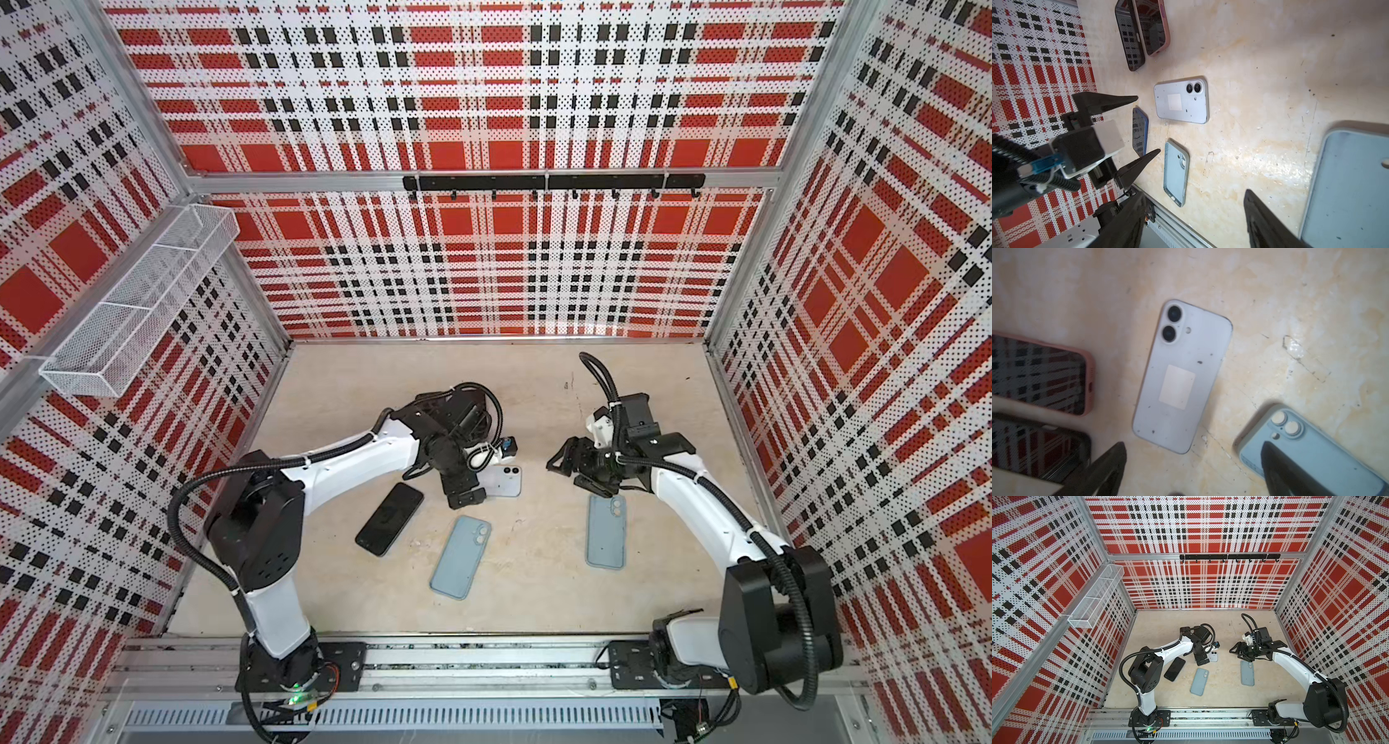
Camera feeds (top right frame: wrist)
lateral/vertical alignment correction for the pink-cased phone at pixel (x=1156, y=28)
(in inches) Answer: left: 3, up: 5
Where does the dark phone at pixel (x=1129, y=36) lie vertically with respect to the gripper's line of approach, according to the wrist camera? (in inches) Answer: up: 4
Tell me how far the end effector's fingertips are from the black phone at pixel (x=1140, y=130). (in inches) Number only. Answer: 13
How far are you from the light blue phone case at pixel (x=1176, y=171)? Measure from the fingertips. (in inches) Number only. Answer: 10
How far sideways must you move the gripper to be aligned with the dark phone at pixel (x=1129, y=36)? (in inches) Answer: left: 6
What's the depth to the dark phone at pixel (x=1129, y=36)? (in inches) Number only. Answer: 13
